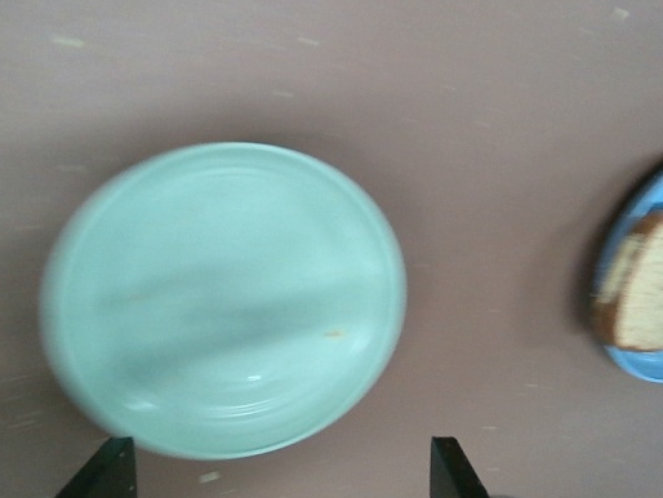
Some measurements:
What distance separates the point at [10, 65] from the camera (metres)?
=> Roughly 0.233m.
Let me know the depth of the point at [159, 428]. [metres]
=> 0.306m or so.
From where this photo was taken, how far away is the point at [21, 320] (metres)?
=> The depth is 0.271m.
